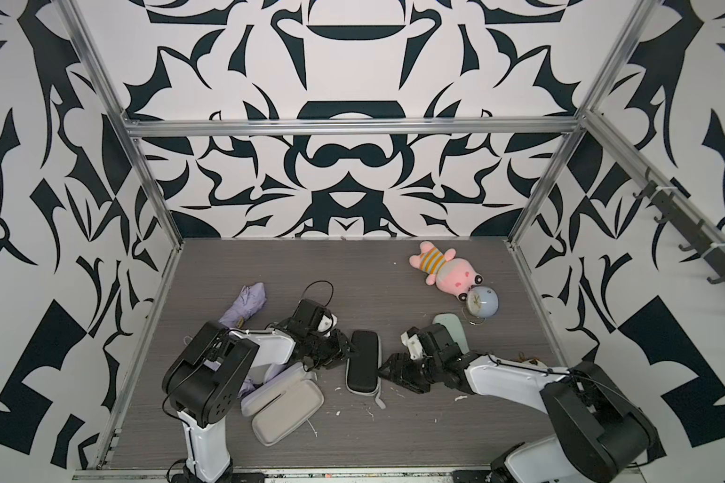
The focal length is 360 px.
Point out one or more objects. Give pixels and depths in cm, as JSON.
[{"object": "lavender open umbrella case", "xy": [295, 405], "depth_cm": 85.8}, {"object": "aluminium cage frame", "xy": [585, 121], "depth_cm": 90.6}, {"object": "pink plush pig toy", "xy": [456, 277], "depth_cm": 104.8}, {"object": "blue round alarm clock", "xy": [482, 302], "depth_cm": 97.4}]
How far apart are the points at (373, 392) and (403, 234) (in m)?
0.61
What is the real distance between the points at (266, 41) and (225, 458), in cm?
87.6
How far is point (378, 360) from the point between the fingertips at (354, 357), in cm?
6.2
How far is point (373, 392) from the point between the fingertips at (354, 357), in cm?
10.3
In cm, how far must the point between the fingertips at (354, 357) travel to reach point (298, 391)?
16.5
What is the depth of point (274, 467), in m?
0.79
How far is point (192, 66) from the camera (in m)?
0.85
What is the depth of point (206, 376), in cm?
51.1
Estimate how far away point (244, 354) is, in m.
0.52
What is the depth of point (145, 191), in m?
1.08
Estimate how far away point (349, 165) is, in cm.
105.7
